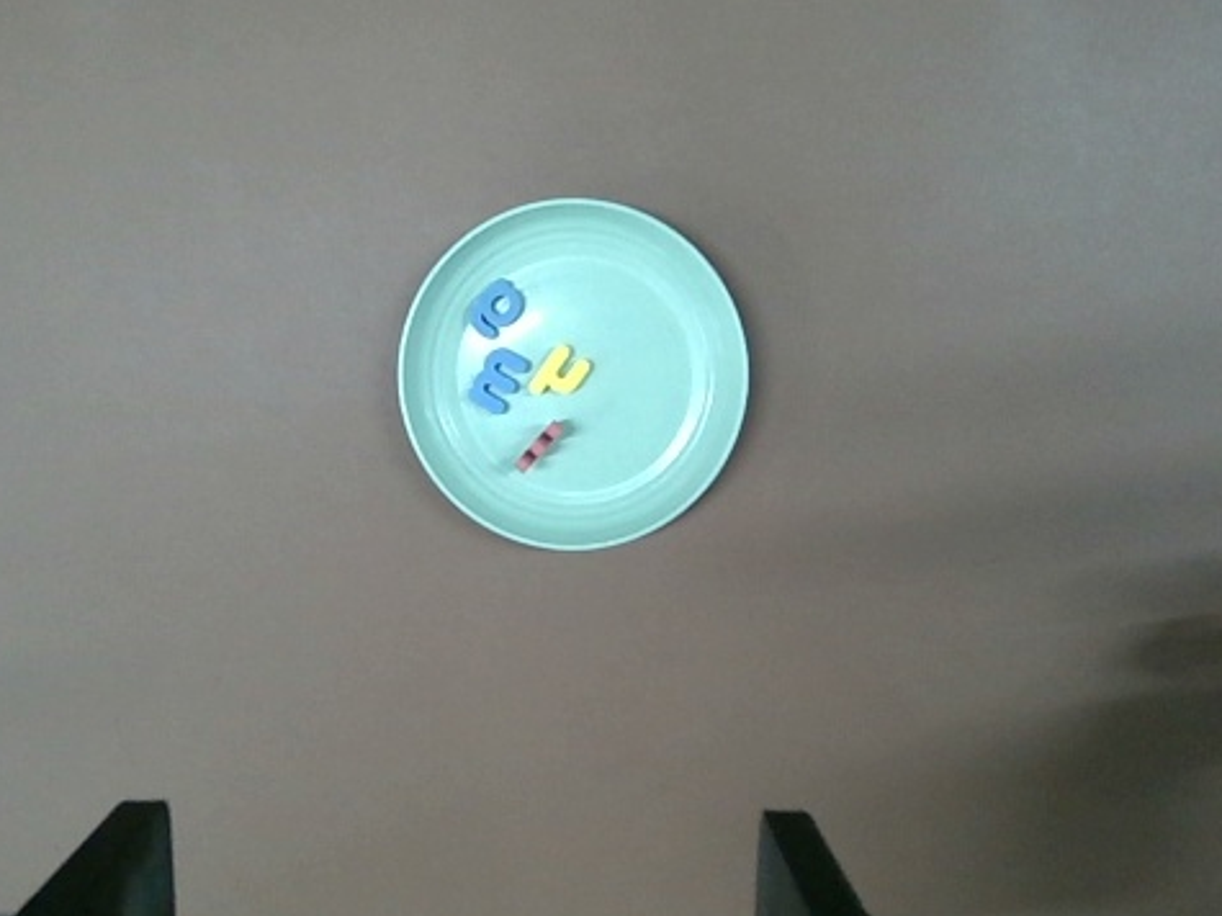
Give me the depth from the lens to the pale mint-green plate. Roughly 22.7 inches.
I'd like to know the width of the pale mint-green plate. Roughly 7.8 inches.
